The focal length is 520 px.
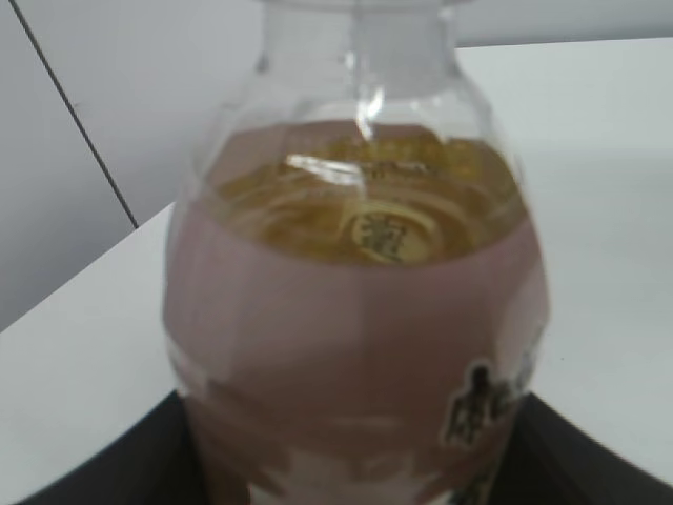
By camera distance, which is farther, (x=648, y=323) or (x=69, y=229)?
(x=69, y=229)

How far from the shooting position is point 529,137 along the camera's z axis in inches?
17.15

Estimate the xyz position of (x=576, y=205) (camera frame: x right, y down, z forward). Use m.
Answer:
(0.161, -0.020, 0.350)

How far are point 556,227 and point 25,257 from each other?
44.2 centimetres

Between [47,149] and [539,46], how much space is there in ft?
1.725

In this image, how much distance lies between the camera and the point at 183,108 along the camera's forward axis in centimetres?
56.6

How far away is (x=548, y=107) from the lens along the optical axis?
472mm

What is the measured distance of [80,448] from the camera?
272 millimetres

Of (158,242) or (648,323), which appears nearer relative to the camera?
(648,323)

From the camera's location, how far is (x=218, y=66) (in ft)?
1.928

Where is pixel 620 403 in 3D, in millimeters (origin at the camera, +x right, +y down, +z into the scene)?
(126, 74, 231)

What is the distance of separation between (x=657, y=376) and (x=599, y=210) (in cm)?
13.3

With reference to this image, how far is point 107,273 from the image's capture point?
16.00 inches

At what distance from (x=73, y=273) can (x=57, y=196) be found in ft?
0.252

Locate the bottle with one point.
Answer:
(358, 316)

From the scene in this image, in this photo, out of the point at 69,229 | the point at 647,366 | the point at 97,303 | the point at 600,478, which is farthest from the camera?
the point at 69,229

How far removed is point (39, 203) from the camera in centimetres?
47.1

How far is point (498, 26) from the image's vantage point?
622 mm
